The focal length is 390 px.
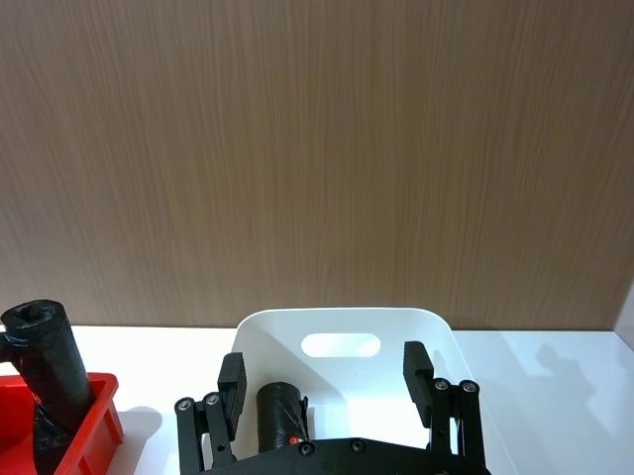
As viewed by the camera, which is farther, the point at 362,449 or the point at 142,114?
the point at 142,114

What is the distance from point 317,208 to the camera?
448mm

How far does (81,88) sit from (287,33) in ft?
0.730

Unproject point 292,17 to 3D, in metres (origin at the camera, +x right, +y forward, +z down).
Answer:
(-0.021, 0.356, -0.203)

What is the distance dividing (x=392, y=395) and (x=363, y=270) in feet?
0.488

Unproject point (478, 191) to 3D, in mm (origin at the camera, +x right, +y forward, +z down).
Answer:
(179, 426, -51)

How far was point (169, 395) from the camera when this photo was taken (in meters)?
0.435

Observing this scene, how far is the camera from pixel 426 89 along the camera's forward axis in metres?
0.378

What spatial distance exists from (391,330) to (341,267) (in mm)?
122

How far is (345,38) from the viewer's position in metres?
0.361

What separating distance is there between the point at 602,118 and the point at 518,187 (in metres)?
0.098

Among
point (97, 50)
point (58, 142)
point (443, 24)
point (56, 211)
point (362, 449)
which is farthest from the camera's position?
point (56, 211)

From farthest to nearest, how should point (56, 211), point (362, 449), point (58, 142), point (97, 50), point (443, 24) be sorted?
point (56, 211), point (58, 142), point (97, 50), point (443, 24), point (362, 449)

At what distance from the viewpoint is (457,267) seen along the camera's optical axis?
47.5 centimetres

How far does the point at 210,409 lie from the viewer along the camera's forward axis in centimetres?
12.7

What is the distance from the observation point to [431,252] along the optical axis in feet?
1.533

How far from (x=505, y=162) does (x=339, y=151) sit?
17.6 cm

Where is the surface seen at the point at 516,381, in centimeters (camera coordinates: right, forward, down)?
(22.8, 43.8, 16.3)

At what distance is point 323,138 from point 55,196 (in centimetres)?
32.4

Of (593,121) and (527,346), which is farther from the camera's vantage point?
(527,346)

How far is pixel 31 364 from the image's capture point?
0.299 meters

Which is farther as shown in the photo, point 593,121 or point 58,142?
point 58,142

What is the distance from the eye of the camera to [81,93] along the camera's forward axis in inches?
15.84
